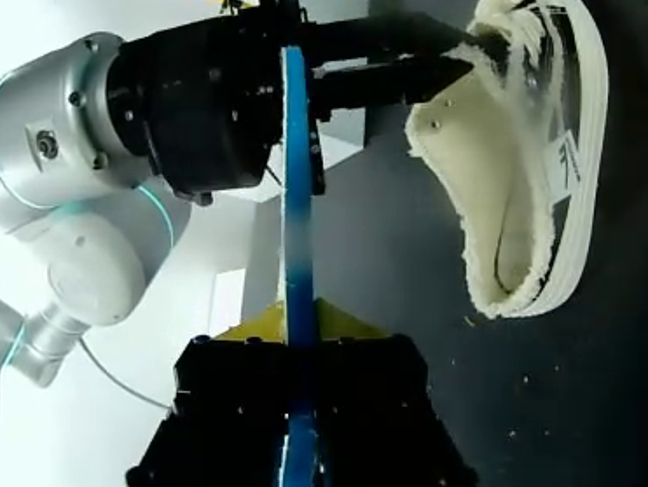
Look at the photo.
Q: Which one's nearer, the spot at [599, 269] or the spot at [126, 124]? Reply in plain English.
A: Of the spot at [126, 124] and the spot at [599, 269], the one nearer the lens is the spot at [126, 124].
Q: Which one's nearer, the spot at [250, 196] or the spot at [432, 117]? Reply in plain English.
A: Of the spot at [432, 117] and the spot at [250, 196], the one nearer the lens is the spot at [432, 117].
Q: Which one's nearer, the spot at [138, 315] or the spot at [493, 184]? Reply in plain English.
A: Of the spot at [493, 184] and the spot at [138, 315], the one nearer the lens is the spot at [493, 184].
